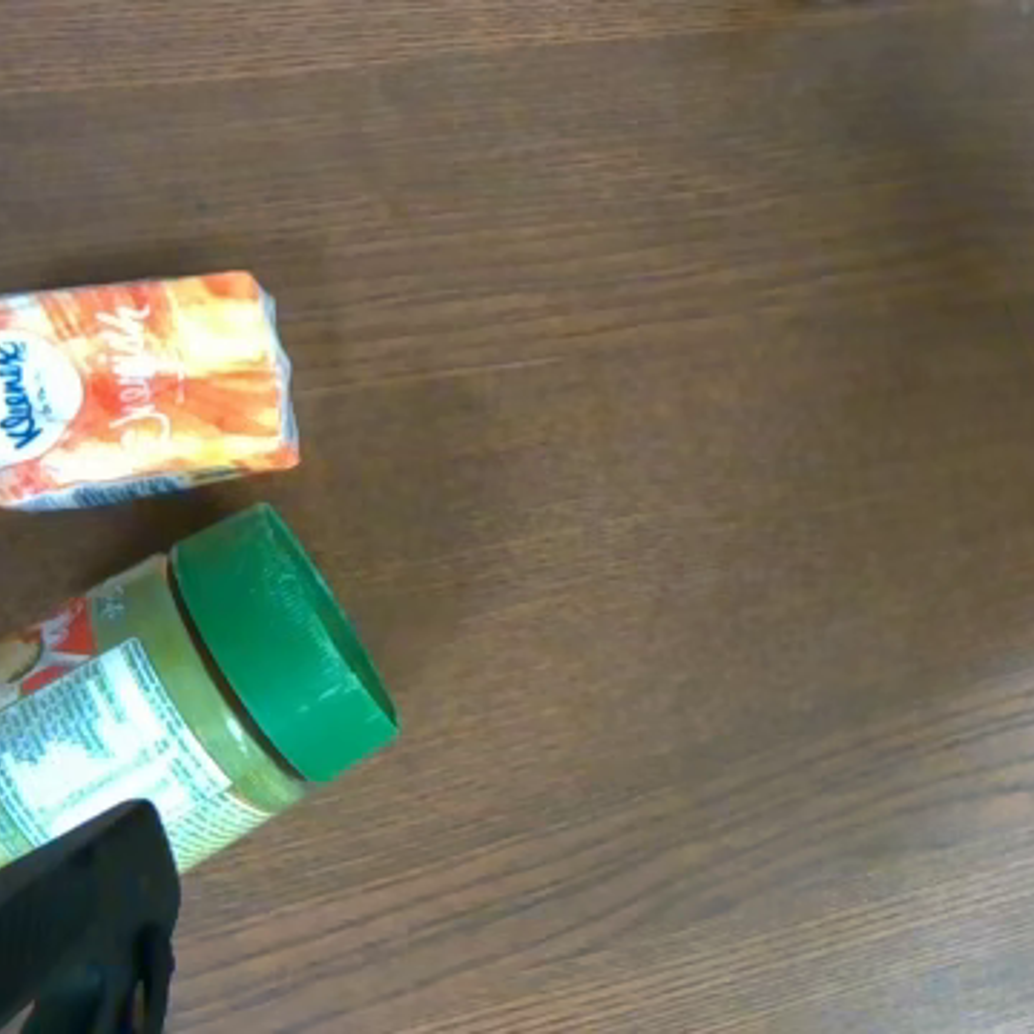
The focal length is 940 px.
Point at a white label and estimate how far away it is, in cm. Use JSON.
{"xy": [21, 374], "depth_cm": 23.4}
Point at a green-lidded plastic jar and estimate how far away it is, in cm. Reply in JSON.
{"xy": [188, 693], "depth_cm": 19.0}
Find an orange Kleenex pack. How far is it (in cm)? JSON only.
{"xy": [124, 400], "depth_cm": 23.7}
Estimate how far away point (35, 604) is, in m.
0.249
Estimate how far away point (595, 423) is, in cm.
28.3
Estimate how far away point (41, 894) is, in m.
0.075
